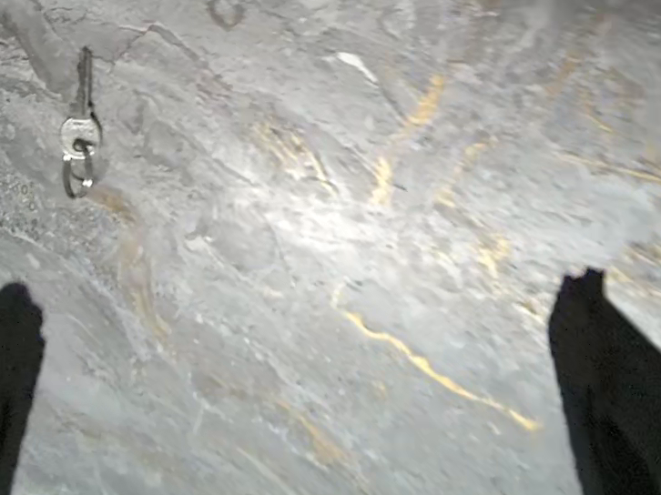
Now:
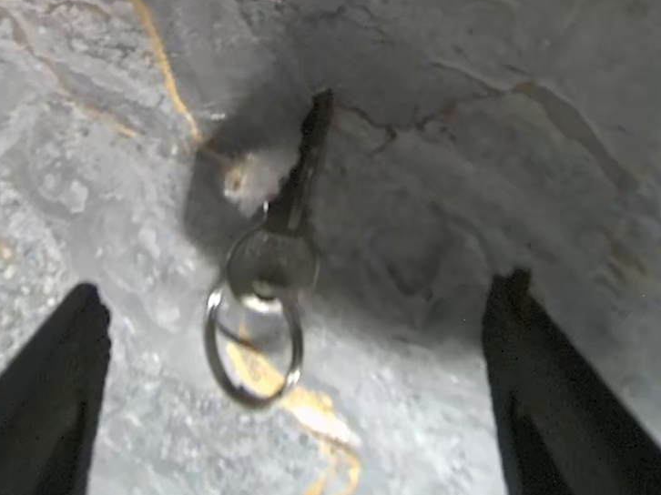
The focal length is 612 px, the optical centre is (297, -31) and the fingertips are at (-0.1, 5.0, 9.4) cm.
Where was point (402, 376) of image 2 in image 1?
[141, 174]
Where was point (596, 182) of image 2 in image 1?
[185, 60]
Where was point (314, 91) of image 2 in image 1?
[82, 51]
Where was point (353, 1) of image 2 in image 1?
[87, 10]
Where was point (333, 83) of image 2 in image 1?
[88, 46]
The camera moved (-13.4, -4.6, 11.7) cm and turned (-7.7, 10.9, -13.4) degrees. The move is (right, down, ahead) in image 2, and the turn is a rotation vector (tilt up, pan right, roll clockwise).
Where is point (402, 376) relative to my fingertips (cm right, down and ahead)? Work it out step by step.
Match in image 1: (141, 174)
Lens distortion: small
Without the rotation = (141, 174) rotated by (7.7, -10.9, 13.4) degrees = (-20, 42)
Shift in x = -20 - 402 = -422 px
Pixels from centre = -20 - 297 = -317 px
Depth = (focal length × move right - pixels from centre × move ahead) / shift = (612 × (-13.4) - (-317) × 11.7) / (-422) = (-8200.8 - (-3708.9)) / (-422) = -4491.9 / (-422) = 10.6 cm
Right of the camera ≈ 1.8 cm
Down from the camera ≈ 6.6 cm
From the fingertips = (right, down, depth) - fingertips = (1.8, 6.6, 10.6) - (-0.1, 5.0, 9.4) = (1.9, 1.6, 1.2) cm
Between the fingers? no
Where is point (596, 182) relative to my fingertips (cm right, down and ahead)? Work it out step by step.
Match in image 1: (185, 60)
Lens distortion: small
Without the rotation = (185, 60) rotated by (7.7, -10.9, 13.4) degrees = (52, -63)
Shift in x = 52 - 596 = -544 px
Pixels from centre = 52 - 297 = -245 px
Depth = (focal length × move right - pixels from centre × move ahead) / shift = (612 × (-13.4) - (-245) × 11.7) / (-544) = (-8200.8 - (-2866.5)) / (-544) = -5334.3 / (-544) = 9.8 cm
Right of the camera ≈ 4.8 cm
Down from the camera ≈ 3.2 cm
From the fingertips = (right, down, depth) - fingertips = (4.8, 3.2, 9.8) - (-0.1, 5.0, 9.4) = (4.9, -1.8, 0.4) cm
Between the fingers? maybe
